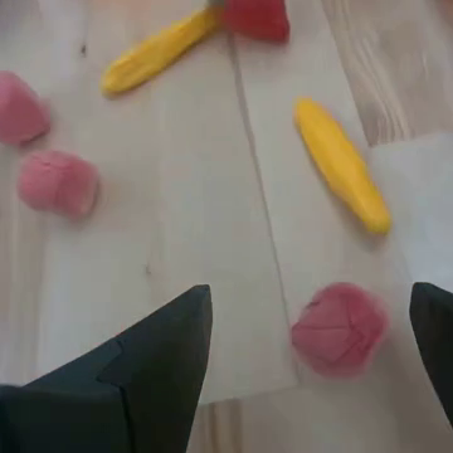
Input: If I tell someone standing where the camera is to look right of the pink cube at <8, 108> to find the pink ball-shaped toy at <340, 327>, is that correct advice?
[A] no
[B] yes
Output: B
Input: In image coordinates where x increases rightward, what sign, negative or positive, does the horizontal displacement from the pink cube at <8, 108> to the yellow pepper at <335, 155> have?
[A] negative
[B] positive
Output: B
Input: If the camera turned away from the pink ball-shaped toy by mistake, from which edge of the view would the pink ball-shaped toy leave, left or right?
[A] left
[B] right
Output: B
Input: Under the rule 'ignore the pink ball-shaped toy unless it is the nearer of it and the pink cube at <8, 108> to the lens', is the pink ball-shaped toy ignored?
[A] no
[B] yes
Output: A
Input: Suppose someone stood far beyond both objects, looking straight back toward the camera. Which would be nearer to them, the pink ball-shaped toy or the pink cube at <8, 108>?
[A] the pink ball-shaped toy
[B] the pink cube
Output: B
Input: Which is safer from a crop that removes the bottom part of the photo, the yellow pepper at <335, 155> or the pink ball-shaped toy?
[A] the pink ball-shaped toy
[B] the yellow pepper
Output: B
